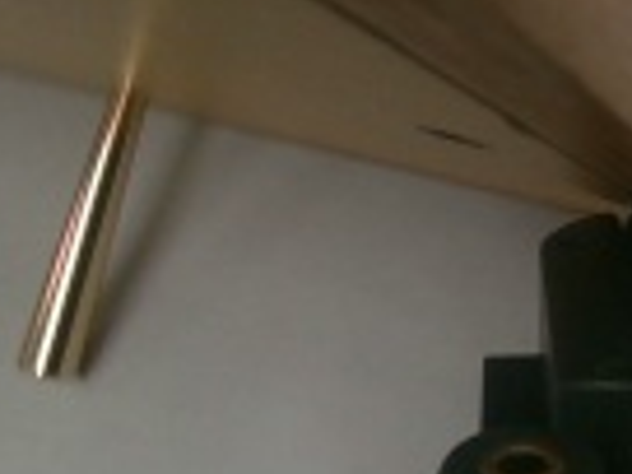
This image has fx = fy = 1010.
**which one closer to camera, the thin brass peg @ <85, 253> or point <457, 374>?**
Point <457, 374> is in front.

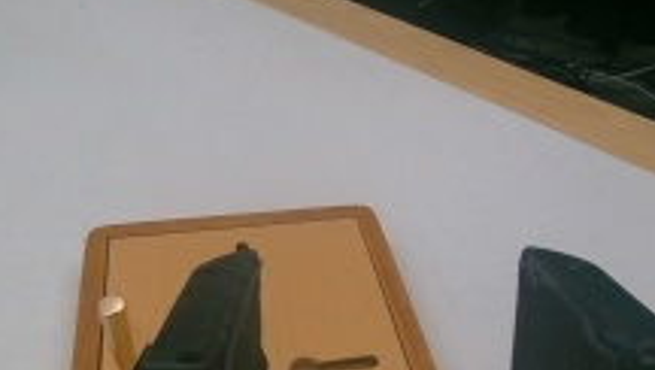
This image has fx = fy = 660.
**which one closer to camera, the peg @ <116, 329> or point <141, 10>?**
The peg @ <116, 329> is in front.

